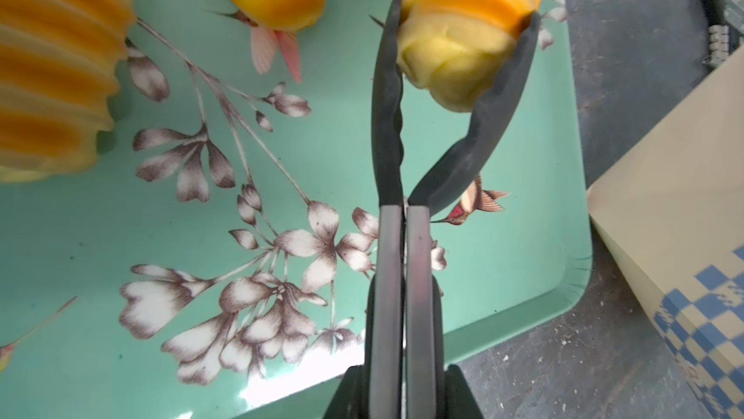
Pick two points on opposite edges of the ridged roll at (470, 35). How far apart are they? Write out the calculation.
Actual span ≈ 4.3 cm
Edge pixels: (398, 35), (520, 35)
Span in the image = 520 - 398 = 122 px
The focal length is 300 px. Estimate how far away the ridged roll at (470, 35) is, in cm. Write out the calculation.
Depth = focal length × actual span / span in the image = 300 × 4.3 / 122 = 10.6 cm
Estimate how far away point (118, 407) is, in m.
0.138
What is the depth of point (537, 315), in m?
0.240
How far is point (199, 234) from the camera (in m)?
0.151
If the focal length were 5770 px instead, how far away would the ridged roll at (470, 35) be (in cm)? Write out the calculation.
Depth = focal length × actual span / span in the image = 5770 × 4.3 / 122 = 203.4 cm
